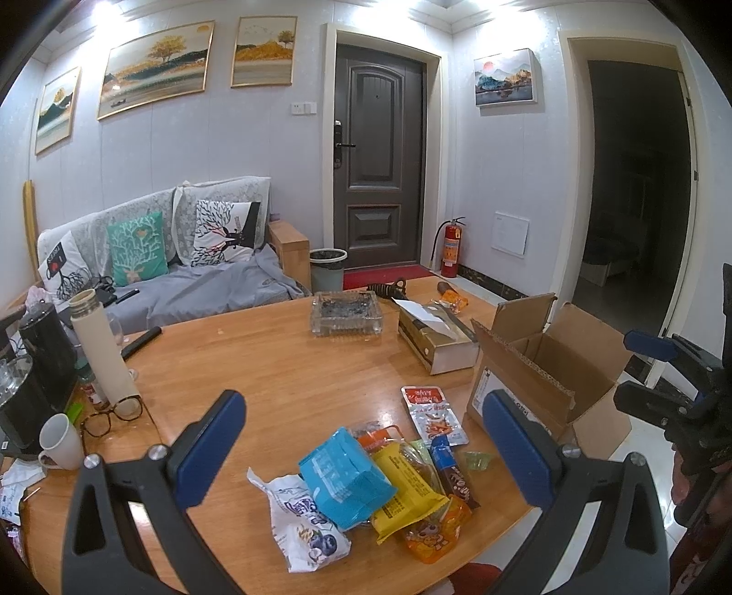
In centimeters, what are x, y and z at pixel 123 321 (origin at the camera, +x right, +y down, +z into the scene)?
(-101.9, 5.1, 85.5)

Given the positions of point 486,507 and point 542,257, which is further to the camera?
point 542,257

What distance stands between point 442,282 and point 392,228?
161.9 cm

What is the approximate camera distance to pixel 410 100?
6.192ft

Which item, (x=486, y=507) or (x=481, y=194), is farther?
(x=481, y=194)

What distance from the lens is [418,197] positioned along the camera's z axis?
2321 millimetres

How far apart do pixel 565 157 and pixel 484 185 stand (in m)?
0.74

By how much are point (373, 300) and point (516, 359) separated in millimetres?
409

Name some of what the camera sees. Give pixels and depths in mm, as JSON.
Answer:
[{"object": "red-and-silver sachet", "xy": [433, 412], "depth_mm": 371}, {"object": "teal cushion", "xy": [137, 247], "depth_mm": 1118}, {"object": "orange pouch", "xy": [434, 534], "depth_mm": 209}, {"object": "yellow packet", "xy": [407, 494], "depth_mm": 236}, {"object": "grey sofa", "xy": [206, 289], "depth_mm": 1093}, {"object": "dark brown bar", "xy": [454, 476], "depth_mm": 276}]

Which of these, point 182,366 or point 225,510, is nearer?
point 225,510

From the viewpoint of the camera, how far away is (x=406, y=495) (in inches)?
9.29

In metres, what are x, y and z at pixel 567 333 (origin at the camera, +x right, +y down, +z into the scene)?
(0.305, 0.036, 0.339)

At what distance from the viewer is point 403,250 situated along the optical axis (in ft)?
8.13

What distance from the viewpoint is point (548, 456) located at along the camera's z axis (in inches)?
2.43

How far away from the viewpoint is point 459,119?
1840 millimetres

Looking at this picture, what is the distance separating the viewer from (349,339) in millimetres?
558

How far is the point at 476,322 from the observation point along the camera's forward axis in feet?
0.92

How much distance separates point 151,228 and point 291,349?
1303mm
